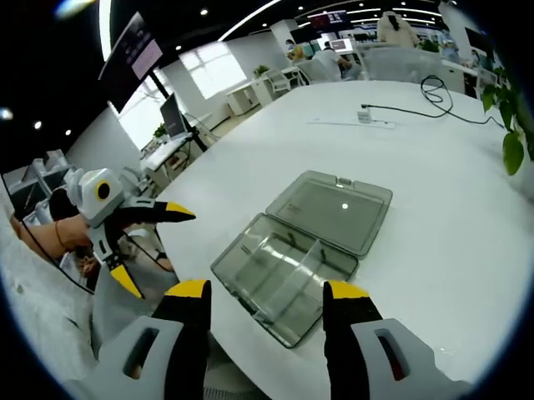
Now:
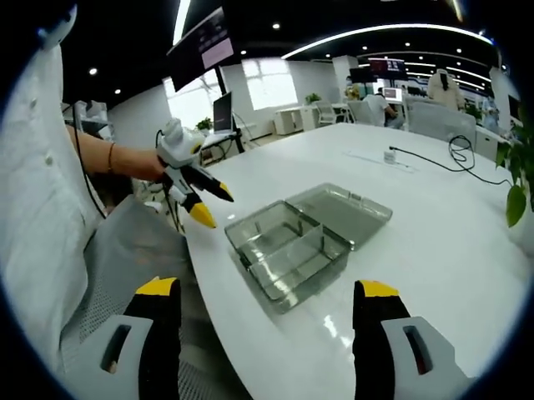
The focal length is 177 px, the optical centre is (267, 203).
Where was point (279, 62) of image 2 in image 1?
[217, 46]
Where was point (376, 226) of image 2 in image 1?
[378, 215]
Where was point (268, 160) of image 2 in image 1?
[232, 154]
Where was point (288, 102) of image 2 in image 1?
[237, 81]
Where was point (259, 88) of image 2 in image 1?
[204, 77]
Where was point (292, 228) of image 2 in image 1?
[283, 239]
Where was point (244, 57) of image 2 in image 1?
[181, 52]
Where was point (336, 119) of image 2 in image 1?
[290, 84]
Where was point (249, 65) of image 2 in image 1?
[188, 57]
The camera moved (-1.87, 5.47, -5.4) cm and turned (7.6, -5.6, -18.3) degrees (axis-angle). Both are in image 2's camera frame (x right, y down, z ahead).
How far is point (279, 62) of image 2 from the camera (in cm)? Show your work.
Same point in image 1: (217, 46)
Lens distortion: too large to triangulate
Depth by eye: about 437.6 cm
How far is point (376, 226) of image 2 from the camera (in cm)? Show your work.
Same point in image 1: (378, 215)
Lens distortion: too large to triangulate
Depth by eye: about 23.1 cm
